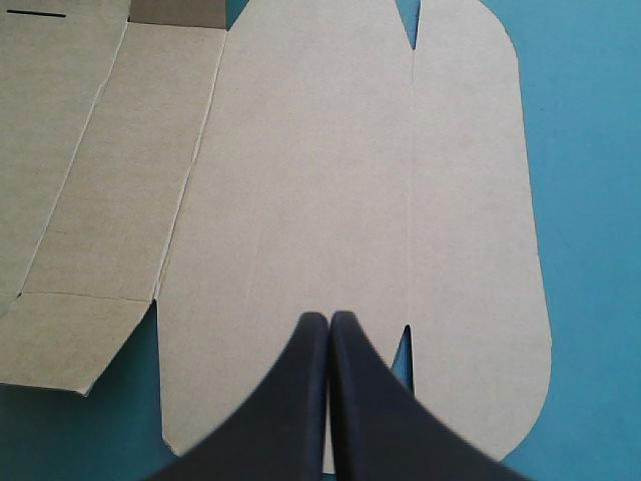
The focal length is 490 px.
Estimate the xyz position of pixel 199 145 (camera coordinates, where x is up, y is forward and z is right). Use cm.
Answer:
(6.2, 42.7, -10.3)

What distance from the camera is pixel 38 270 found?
36.8cm

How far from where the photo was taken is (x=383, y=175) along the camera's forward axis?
0.419 m

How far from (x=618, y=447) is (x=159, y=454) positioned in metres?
0.299

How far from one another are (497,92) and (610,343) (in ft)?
0.777

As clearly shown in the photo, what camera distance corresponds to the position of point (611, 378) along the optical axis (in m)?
0.350

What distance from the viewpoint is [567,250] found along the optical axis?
394 millimetres

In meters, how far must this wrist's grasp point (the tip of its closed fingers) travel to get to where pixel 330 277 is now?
0.253

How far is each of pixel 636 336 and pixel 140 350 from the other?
356 mm

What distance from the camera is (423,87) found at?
46.5cm

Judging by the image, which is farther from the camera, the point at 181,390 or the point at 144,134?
the point at 144,134

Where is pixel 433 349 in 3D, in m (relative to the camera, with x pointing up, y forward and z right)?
(-0.094, 0.353, 0.081)

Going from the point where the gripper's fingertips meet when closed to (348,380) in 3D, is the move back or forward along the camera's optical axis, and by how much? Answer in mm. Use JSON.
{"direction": "back", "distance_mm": 35}

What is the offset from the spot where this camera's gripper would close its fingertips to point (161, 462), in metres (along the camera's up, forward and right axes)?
(-0.122, 0.192, -0.101)

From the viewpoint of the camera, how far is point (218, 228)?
1.279 ft

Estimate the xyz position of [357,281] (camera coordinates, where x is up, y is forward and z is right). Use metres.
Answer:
(-0.048, 0.374, 0.028)

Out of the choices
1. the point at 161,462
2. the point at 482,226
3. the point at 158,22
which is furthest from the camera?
the point at 158,22

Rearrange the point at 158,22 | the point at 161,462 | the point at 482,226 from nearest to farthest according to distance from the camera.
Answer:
the point at 161,462, the point at 482,226, the point at 158,22

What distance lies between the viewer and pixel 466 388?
0.342 meters

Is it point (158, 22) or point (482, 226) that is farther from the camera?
point (158, 22)

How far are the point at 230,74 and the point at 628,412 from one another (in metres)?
0.415

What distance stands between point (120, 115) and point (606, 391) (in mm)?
436

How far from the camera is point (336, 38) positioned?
48.9 centimetres

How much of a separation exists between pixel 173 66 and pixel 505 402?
0.393m

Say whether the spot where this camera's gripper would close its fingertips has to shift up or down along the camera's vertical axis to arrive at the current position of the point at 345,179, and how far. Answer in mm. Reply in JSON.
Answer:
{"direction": "up", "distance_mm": 64}

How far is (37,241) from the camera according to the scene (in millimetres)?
379

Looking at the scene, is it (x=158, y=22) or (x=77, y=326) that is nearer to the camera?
(x=77, y=326)
